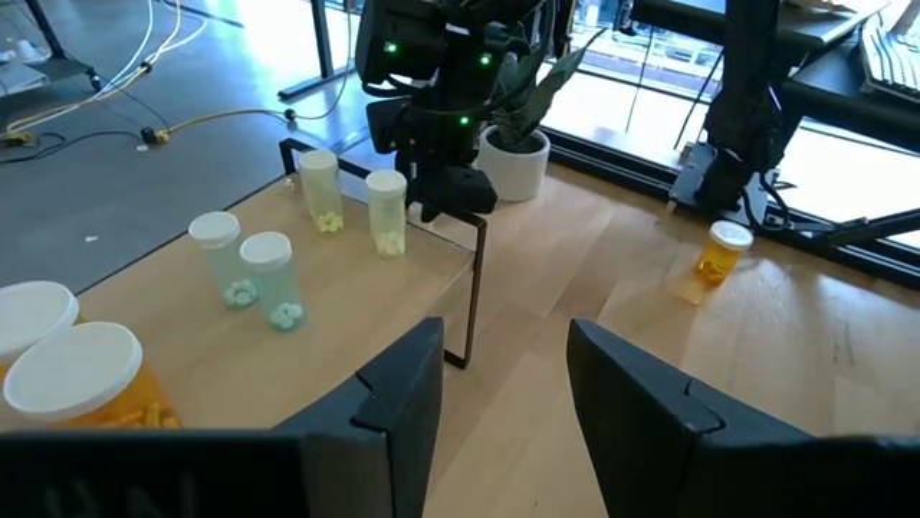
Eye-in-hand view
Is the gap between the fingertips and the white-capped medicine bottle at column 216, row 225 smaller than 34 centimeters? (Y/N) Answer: Y
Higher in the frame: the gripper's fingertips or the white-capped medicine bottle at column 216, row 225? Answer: the white-capped medicine bottle at column 216, row 225
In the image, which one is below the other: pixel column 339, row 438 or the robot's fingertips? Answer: pixel column 339, row 438
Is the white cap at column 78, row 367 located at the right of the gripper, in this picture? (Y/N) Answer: N
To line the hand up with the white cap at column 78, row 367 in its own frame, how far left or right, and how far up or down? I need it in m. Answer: 0.173 meters to the left, then 0.052 meters down
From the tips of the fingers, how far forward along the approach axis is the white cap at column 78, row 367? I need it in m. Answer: 0.070 meters
